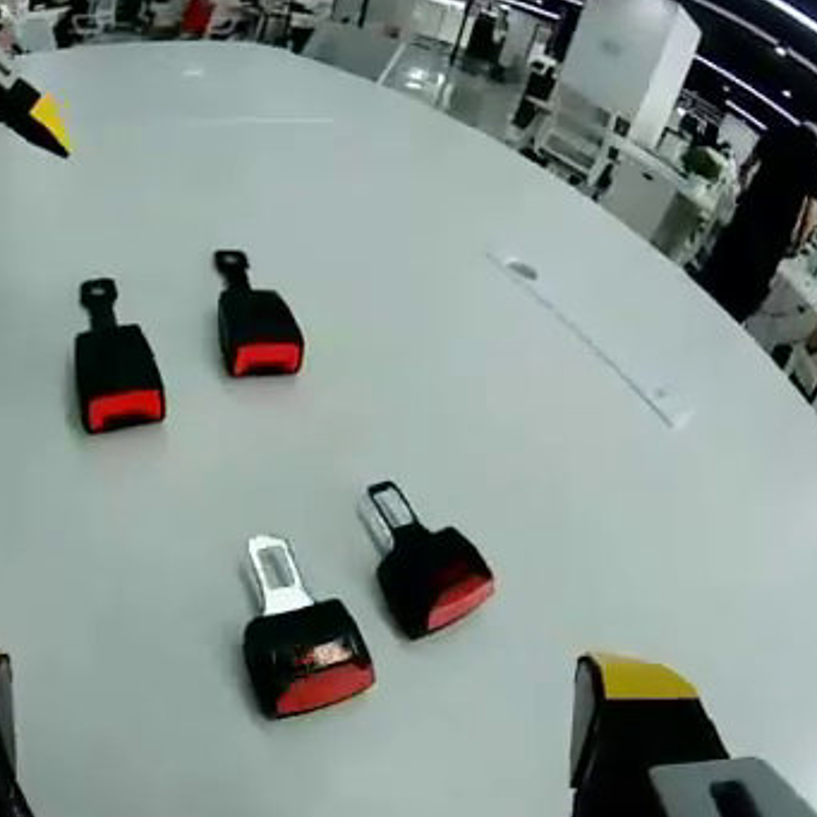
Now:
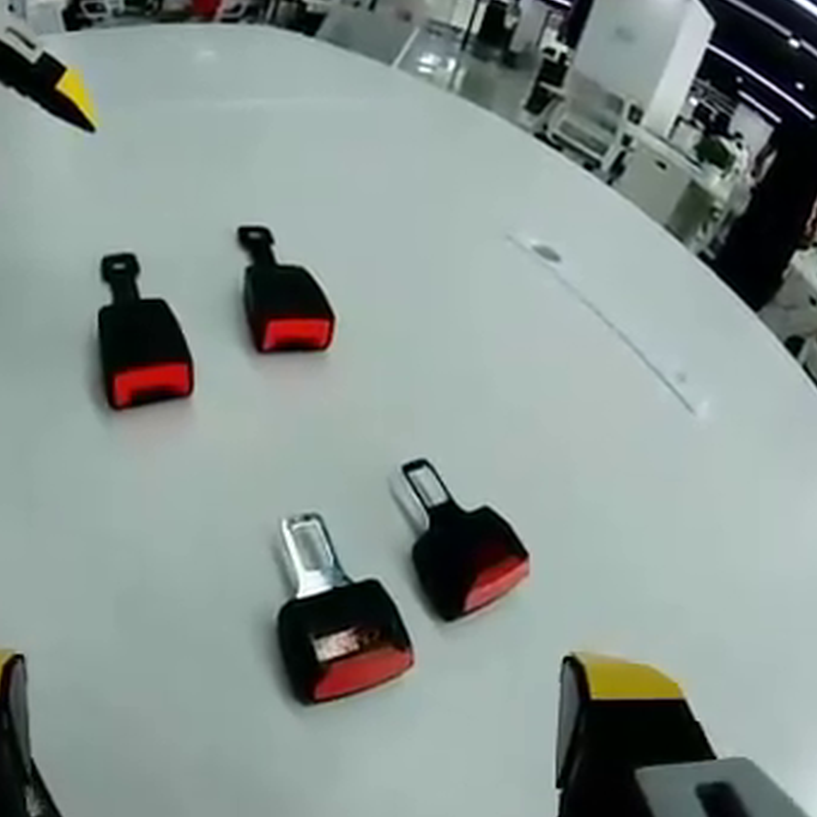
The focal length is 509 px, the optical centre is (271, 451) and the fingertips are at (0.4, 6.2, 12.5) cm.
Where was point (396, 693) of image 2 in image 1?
[360, 709]
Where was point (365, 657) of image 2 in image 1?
[326, 674]
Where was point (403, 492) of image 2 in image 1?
[369, 513]
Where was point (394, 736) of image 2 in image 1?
[359, 754]
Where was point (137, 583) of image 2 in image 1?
[108, 604]
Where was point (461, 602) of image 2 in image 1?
[424, 621]
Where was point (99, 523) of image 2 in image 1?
[73, 546]
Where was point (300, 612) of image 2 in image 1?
[265, 629]
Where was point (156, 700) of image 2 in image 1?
[125, 719]
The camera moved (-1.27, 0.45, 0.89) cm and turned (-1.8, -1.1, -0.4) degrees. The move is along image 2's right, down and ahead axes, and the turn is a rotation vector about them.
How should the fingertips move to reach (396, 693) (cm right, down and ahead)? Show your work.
Match in image 1: (360, 709)
Lens distortion: too large to triangulate
Depth ≈ 23.0 cm
Right of the camera ≈ 6.3 cm
Down from the camera ≈ 12.2 cm
Offset = (right, down, depth) - fingertips = (6.3, 12.2, 23.0) - (0.4, 6.2, 12.5) = (5.9, 6.0, 10.5) cm
Between the fingers? no
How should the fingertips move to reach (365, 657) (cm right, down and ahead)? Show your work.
Match in image 1: (326, 674)
Lens distortion: noticeable, but triangulation still works here
With the camera's turn undone = (326, 674) rotated by (1.8, 1.1, 0.4) degrees = (334, 656)
Parallax in x = 334 - 365 = -31 px
Pixels from centre = 334 - 271 = 63 px
Depth = (focal length × move right - pixels from centre × move ahead) / parallax = (509 × (-1.27) - 63 × 0.89) / (-31) = (-646.43 - 56.07) / (-31) = -702.5 / (-31) = 22.7 cm
Right of the camera ≈ 4.5 cm
Down from the camera ≈ 9.9 cm
Offset = (right, down, depth) - fingertips = (4.5, 9.9, 22.7) - (0.4, 6.2, 12.5) = (4.1, 3.7, 10.2) cm
Between the fingers? no
